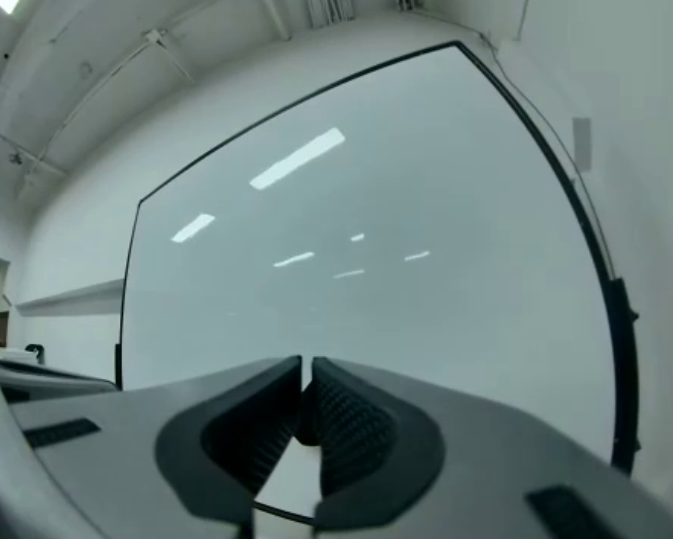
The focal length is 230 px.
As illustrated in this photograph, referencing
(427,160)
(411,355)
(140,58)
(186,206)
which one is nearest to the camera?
(411,355)

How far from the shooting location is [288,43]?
3.666ft

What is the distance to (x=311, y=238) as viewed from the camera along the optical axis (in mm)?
394

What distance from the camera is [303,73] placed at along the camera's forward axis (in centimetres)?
97.7

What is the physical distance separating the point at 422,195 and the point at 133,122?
8.200 ft

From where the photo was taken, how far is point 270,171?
18.29 inches

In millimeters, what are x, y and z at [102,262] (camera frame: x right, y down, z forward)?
(-1371, 2, 956)

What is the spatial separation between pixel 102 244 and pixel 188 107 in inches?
43.15

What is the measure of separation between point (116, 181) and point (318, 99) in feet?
5.54

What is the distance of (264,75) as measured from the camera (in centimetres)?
104.5

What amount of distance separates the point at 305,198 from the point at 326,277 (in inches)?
6.32

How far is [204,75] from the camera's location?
4.001ft

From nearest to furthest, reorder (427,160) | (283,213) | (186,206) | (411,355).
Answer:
(411,355), (427,160), (283,213), (186,206)

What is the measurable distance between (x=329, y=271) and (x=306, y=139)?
0.993 ft

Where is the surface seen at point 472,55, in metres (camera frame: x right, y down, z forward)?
(0.321, -0.454, 0.348)

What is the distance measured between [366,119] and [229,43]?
68.38 inches

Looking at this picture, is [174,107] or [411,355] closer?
[411,355]

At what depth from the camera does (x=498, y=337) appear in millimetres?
272

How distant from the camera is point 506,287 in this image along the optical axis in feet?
0.92

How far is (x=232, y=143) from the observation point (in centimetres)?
54.5

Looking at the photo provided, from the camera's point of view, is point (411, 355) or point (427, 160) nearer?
point (411, 355)

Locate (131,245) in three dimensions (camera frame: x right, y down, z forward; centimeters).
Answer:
(-75.7, -6.9, 65.3)

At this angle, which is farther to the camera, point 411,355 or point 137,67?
point 137,67
